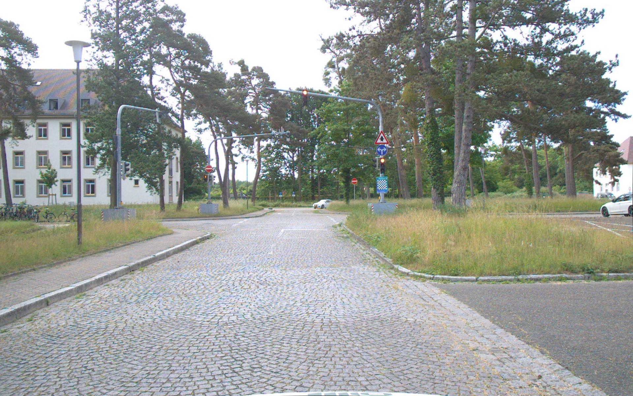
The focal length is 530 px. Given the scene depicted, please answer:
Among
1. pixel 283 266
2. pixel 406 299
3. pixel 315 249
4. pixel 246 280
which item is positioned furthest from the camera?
pixel 315 249

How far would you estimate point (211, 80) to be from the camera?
162ft

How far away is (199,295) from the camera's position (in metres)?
8.56

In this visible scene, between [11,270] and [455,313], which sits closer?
[455,313]

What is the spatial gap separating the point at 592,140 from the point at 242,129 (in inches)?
1314

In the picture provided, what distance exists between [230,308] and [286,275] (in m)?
3.02

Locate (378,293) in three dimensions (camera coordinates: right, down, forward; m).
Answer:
(0.90, 1.50, 8.46)

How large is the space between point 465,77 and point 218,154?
107 feet

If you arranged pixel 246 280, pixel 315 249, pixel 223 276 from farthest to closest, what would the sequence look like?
1. pixel 315 249
2. pixel 223 276
3. pixel 246 280

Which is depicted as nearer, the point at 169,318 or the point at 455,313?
the point at 169,318

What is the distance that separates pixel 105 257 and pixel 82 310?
626cm

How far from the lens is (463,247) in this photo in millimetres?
11558

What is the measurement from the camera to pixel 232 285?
9425mm

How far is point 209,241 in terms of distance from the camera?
68.1ft

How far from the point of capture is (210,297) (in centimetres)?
839

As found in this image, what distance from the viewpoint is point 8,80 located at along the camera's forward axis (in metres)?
59.2

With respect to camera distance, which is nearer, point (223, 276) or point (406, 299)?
point (406, 299)

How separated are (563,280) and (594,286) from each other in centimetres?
82

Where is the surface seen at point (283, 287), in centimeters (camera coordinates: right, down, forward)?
(-65, 150, 908)

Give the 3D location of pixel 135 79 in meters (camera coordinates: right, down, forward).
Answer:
(-15.09, -8.95, 43.27)

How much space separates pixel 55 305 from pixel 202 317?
3004 millimetres

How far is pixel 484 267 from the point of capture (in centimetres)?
1039

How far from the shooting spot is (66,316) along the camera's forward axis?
24.1 ft
